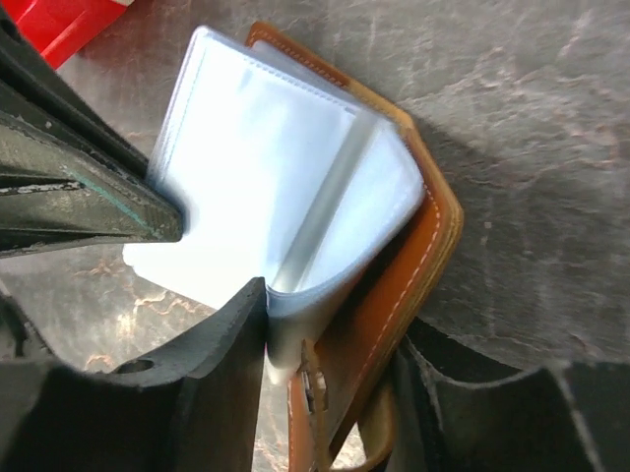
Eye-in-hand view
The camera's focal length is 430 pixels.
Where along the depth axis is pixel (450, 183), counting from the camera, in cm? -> 13.3 cm
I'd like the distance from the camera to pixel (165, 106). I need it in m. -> 0.222 m
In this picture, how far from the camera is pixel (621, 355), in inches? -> 4.3 in
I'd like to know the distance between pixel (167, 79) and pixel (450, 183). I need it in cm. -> 16.0 cm
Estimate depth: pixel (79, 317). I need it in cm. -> 31.0 cm
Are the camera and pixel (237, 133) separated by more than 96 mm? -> Yes
